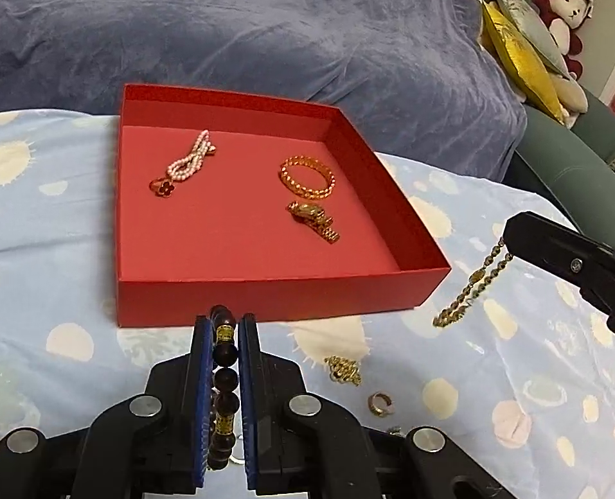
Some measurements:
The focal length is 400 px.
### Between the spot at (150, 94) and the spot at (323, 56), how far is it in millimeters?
592 mm

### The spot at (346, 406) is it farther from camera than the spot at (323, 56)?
no

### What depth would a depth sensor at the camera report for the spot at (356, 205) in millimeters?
400 mm

